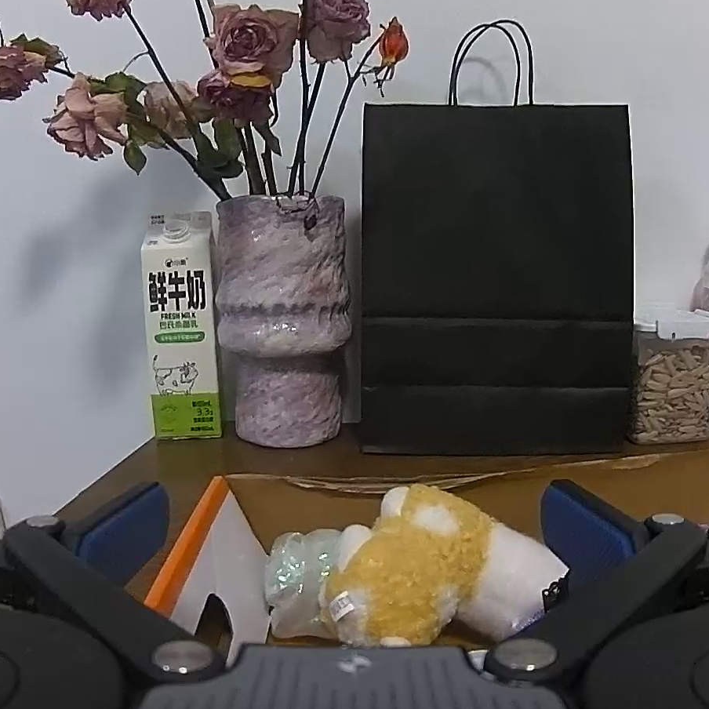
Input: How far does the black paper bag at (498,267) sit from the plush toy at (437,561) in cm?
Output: 34.1cm.
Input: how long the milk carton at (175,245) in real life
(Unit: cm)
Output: 23.3cm.
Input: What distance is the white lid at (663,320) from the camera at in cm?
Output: 51.8cm.
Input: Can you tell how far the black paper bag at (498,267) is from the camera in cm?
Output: 52.0cm.
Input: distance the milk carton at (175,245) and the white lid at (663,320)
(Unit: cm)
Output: 49.1cm.
